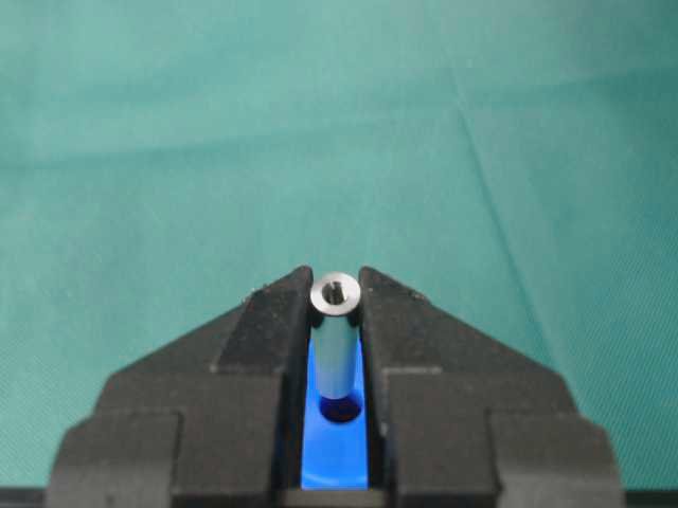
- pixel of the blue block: (333,451)
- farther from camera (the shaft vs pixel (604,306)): Pixel (604,306).
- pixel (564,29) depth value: 0.359 metres.
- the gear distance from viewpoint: Not in frame.
